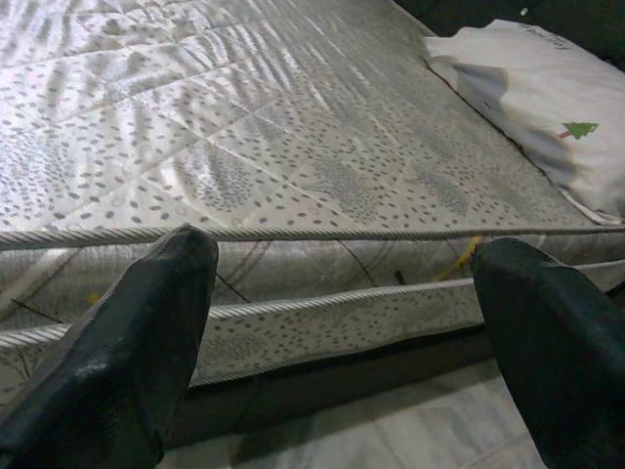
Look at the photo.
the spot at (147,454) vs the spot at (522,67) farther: spot at (522,67)
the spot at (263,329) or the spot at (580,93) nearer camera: spot at (263,329)
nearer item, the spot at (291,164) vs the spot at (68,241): spot at (68,241)
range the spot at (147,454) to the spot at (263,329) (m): 0.34
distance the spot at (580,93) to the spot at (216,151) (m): 0.69
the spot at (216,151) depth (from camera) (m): 0.42
